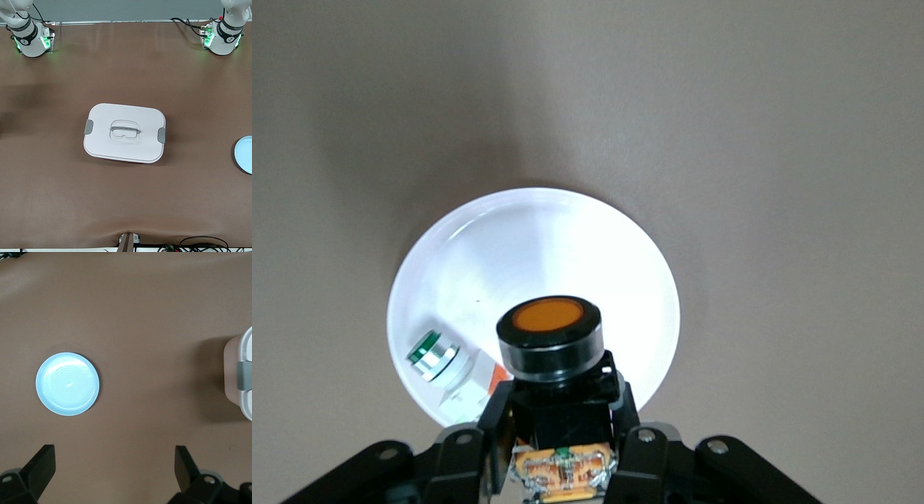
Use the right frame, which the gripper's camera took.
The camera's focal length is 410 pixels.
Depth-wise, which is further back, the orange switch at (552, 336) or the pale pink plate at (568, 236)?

the pale pink plate

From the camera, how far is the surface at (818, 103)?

around 26 centimetres

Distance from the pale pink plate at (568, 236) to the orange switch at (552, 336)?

around 13 centimetres

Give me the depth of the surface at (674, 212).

around 27 centimetres

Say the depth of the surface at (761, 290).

around 29 centimetres

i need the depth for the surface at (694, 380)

around 31 centimetres

